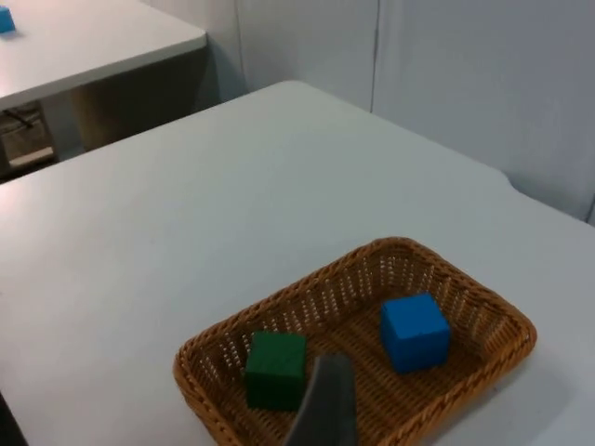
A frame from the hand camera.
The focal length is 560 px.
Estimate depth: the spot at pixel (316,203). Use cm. Maybe 78.8 cm.
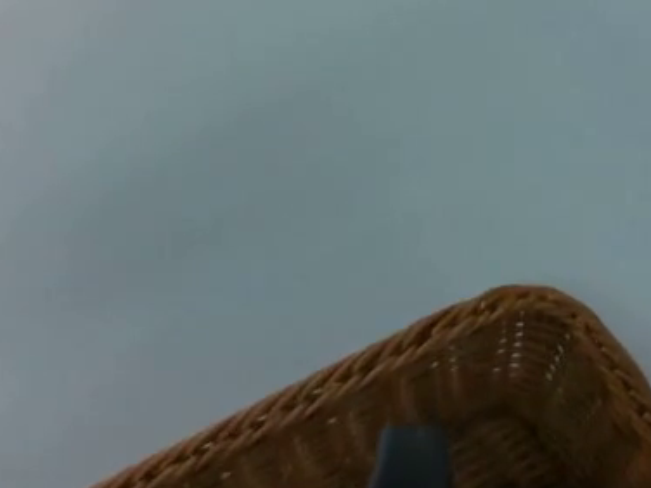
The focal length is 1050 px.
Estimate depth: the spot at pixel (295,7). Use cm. Maybe 61.6 cm.
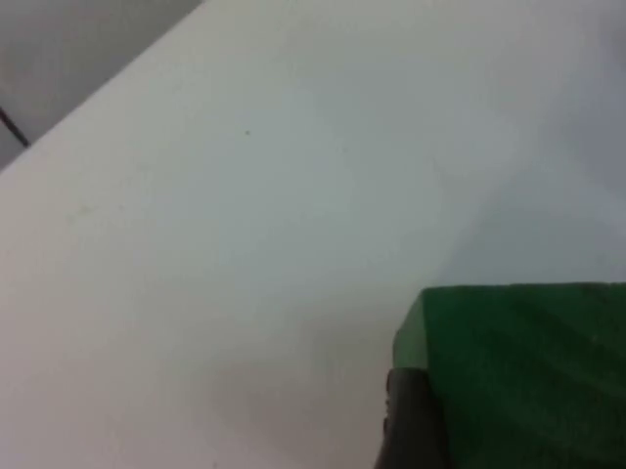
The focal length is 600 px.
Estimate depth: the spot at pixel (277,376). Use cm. Maybe 16.3 cm.
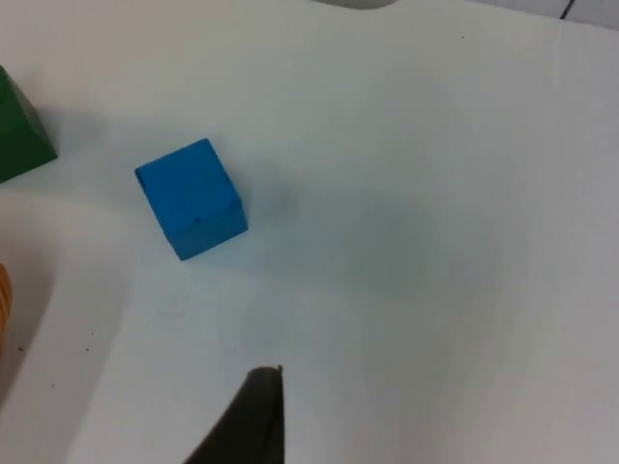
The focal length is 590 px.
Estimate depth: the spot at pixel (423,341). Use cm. Maybe 37.5 cm.
